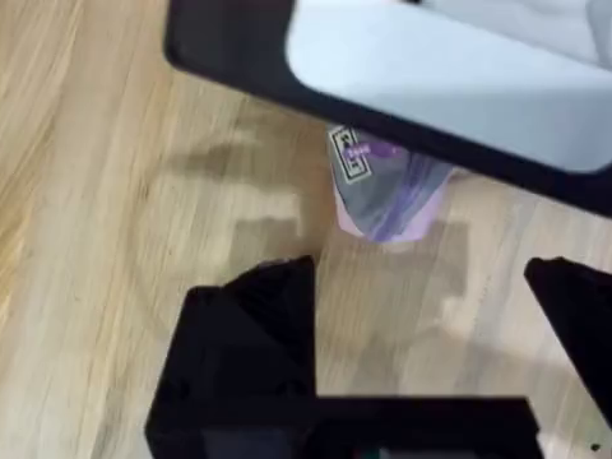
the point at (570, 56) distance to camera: 10.0 cm
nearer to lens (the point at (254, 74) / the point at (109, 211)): The point at (254, 74)
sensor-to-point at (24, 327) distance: 37.5 cm
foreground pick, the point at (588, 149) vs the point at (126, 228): The point at (588, 149)
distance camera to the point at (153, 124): 36.8 cm
